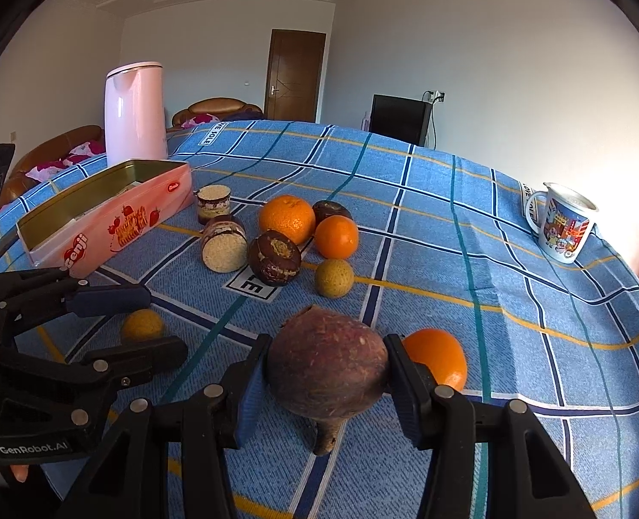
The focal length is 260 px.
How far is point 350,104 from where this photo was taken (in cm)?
280.0

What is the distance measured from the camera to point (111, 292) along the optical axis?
0.387 ft

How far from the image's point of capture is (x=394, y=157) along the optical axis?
40.0cm

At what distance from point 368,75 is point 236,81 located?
2.28 metres

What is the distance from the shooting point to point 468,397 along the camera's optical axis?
10.9cm

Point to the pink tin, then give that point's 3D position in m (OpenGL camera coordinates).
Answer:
(122, 225), at (-0.177, 0.033, -0.187)

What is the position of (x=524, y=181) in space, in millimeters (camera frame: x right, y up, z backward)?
(953, 382, -916)

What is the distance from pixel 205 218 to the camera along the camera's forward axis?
0.23m

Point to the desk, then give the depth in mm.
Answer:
(515, 243), 280 mm

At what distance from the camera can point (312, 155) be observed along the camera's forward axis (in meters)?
0.41

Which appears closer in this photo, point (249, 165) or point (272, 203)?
point (272, 203)

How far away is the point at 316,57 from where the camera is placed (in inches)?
134.82

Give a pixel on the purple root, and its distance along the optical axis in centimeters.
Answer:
[328, 362], 8.4 centimeters

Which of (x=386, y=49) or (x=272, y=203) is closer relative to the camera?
(x=272, y=203)

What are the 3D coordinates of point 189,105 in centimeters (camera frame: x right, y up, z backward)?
(-206.2, 247.0, -328.5)

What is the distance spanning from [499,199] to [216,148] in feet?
1.68

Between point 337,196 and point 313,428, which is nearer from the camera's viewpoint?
point 313,428

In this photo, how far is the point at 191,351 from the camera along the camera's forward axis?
124 millimetres

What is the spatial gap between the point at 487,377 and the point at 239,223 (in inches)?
7.68

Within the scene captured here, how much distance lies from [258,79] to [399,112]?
9.964ft
